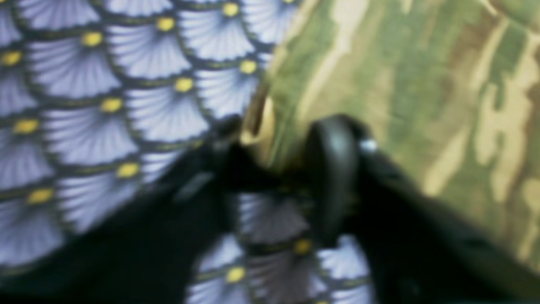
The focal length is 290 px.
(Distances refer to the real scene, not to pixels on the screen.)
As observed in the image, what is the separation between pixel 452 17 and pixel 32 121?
194 mm

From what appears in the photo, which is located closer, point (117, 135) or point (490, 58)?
point (117, 135)

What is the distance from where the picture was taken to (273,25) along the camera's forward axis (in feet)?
0.423

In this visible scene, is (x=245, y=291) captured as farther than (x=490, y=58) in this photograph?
No

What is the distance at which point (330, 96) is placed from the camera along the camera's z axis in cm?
12.5

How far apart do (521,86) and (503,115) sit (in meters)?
0.022

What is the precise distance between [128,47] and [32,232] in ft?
0.254

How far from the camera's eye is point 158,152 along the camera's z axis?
11.5cm

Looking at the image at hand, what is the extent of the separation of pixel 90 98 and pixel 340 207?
10.2cm

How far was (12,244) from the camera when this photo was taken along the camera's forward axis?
104mm

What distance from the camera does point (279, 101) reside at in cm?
12.2

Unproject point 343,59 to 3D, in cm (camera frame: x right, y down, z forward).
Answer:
(3.4, -4.2, 12.9)

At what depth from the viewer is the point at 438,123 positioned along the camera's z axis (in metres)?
0.133

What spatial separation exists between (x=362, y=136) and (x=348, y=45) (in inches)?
2.44

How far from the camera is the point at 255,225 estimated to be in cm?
11.7

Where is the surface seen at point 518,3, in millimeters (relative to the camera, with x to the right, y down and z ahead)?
(139, -83, 152)

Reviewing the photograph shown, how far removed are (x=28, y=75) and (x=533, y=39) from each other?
24.3cm

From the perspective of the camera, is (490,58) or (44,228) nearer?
(44,228)

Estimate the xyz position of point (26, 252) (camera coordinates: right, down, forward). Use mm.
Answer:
(-86, 36, 104)

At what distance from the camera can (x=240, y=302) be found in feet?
0.370

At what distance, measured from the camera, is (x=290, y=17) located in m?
0.130
